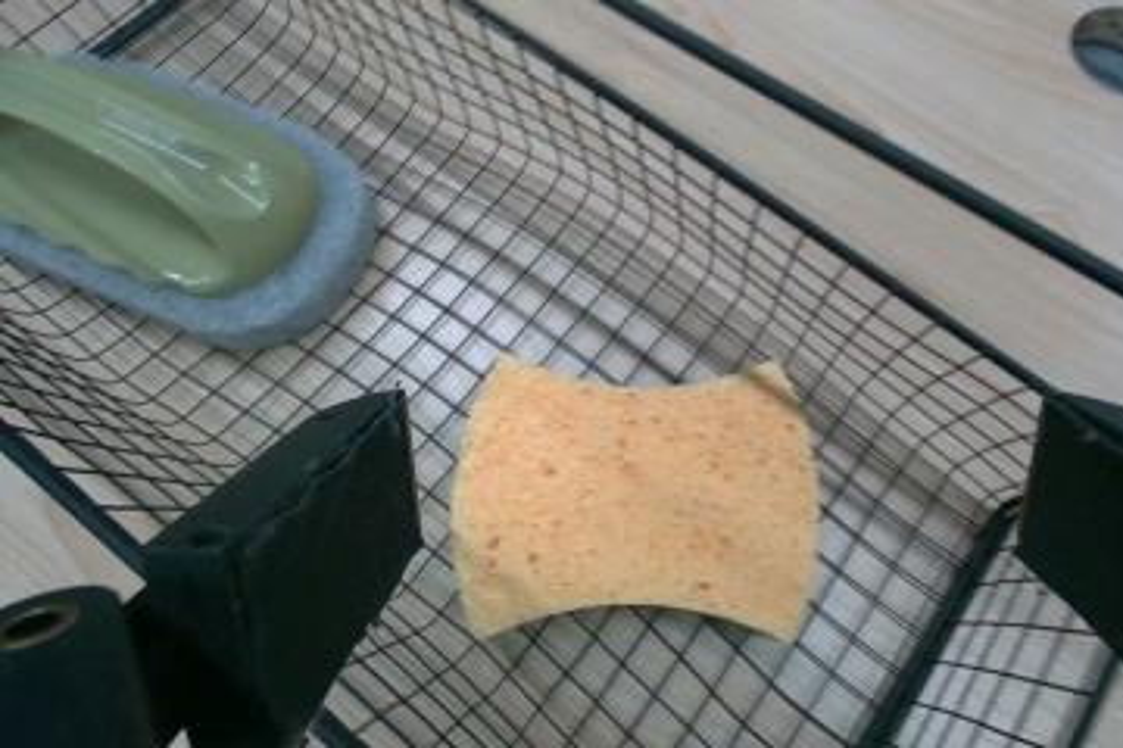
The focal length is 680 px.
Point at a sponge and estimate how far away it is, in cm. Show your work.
Pixel: (637, 503)
Endpoints: (454, 496), (819, 500)
Apparent size = sqrt((819 - 454)**2 + (500 - 496)**2) = 365 px
Real size ~ 10.1 cm
Depth = focal length * real size / apparent size = 680 * 10.1 / 365 = 18.8 cm
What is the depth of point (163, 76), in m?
0.234
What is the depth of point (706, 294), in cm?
23.6
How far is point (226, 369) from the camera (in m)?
0.217
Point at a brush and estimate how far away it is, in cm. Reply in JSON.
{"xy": [170, 188], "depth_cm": 19.2}
